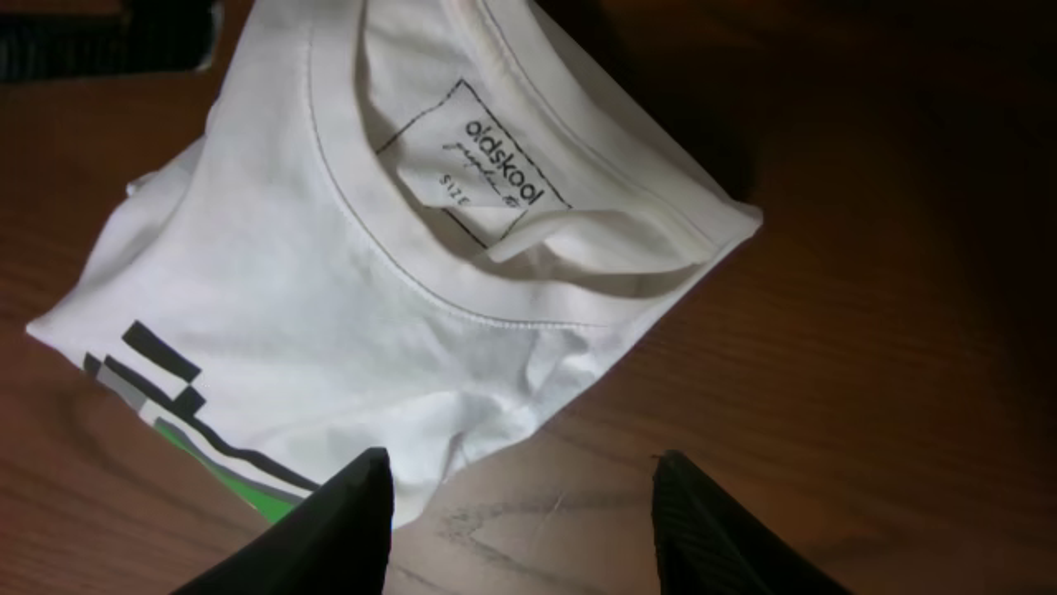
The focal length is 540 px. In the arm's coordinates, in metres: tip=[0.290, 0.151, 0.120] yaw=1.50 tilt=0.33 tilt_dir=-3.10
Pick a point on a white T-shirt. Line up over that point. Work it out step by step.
White T-shirt: pixel (431, 223)
Spot straight below the gripper: (535, 368)
Offset right in the picture: about -0.031 m
Offset up in the picture: about 0.049 m
Picture right, in the arm's axes = (cos(yaw), sin(yaw)) = (cos(1.50), sin(1.50)) = (0.071, 0.997)
Picture up, in the arm's axes = (-sin(yaw), cos(yaw)) = (-0.997, 0.071)
Move = offset right * picture right + offset up * picture up = -0.031 * (0.071, 0.997) + 0.049 * (-0.997, 0.071) = (-0.051, -0.027) m
Target = tip + move = (0.290, 0.151) + (-0.051, -0.027) = (0.239, 0.124) m
Length of the move = sqrt((-0.051)^2 + (-0.027)^2) = 0.058 m
Lined up to begin with (within 0.02 m)? 0.058 >= 0.02, so no
